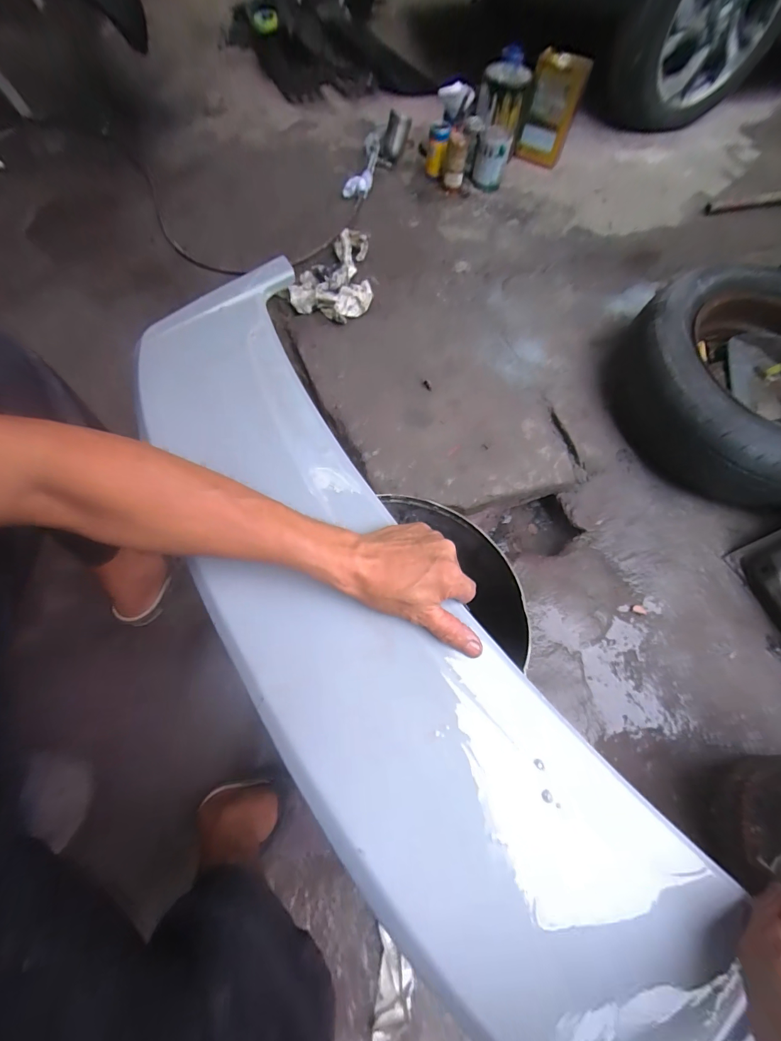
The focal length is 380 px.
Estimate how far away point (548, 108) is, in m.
1.242
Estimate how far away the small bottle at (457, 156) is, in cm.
129.0
